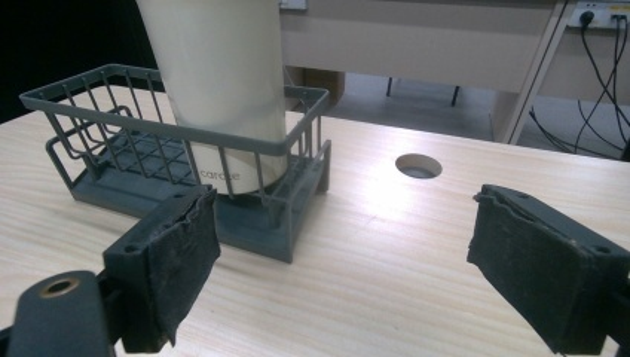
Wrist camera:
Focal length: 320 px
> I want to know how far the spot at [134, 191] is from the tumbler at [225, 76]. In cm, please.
~17.2cm
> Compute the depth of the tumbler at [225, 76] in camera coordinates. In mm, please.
~188mm
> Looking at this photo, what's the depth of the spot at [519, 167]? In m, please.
~0.356m
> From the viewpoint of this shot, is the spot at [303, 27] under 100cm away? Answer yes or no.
no
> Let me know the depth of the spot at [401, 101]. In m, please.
~2.047m
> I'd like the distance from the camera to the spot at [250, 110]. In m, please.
~0.205m
